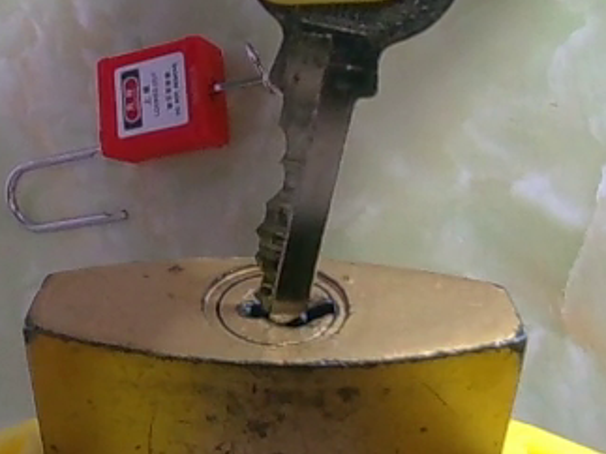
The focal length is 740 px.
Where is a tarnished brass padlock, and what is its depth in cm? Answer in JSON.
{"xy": [274, 430], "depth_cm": 6.6}
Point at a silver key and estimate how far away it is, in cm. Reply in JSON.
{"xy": [308, 149], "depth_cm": 6.8}
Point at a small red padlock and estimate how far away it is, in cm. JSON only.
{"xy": [164, 100], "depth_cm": 26.9}
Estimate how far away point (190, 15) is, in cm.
29.4
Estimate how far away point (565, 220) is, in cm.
23.1
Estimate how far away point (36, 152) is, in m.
0.315
